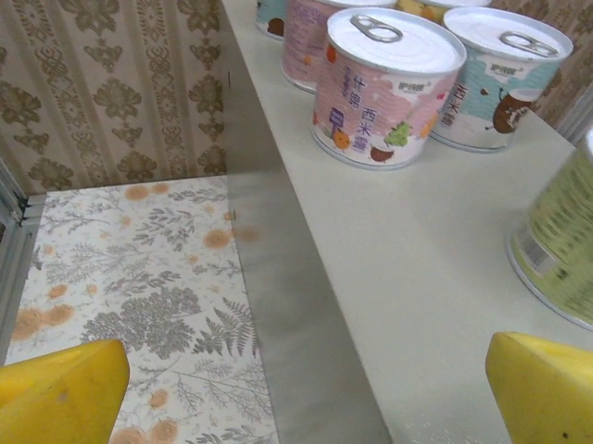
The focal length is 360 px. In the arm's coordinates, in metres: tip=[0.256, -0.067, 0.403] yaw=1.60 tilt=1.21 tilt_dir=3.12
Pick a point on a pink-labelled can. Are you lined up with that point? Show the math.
Pink-labelled can: at (384, 89)
Spot straight below the gripper: (292, 404)
Gap right in the picture ≈ 0.039 m
Gap up in the picture ≈ 0.125 m
Picture right, in the arm's axes = (cos(yaw), sin(yaw)) = (cos(1.60), sin(1.60)) = (-0.029, 1.000)
Picture up, in the arm's axes = (-sin(yaw), cos(yaw)) = (-1.000, -0.029)
Move = gap right × picture right + gap up × picture up = 0.039 × (-0.029, 1.000) + 0.125 × (-1.000, -0.029) = (-0.126, 0.035) m
Target = tip + move = (0.256, -0.067) + (-0.126, 0.035) = (0.130, -0.032) m
Distance to move = √((-0.126)² + 0.035²) = 0.131 m
Lined up (within 0.02 m)? 0.131 ≥ 0.02, so no
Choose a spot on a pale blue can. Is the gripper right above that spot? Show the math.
Pale blue can: at (496, 79)
Spot straight below the gripper: (292, 404)
Gap right in the picture ≈ 0.109 m
Gap up in the picture ≈ 0.157 m
Picture right, in the arm's axes = (cos(yaw), sin(yaw)) = (cos(1.60), sin(1.60)) = (-0.029, 1.000)
Picture up, in the arm's axes = (-sin(yaw), cos(yaw)) = (-1.000, -0.029)
Move = gap right × picture right + gap up × picture up = 0.109 × (-0.029, 1.000) + 0.157 × (-1.000, -0.029) = (-0.160, 0.104) m
Target = tip + move = (0.256, -0.067) + (-0.160, 0.104) = (0.096, 0.037) m
Distance to move = √((-0.160)² + 0.104²) = 0.191 m
Lined up (within 0.02 m)? 0.191 ≥ 0.02, so no
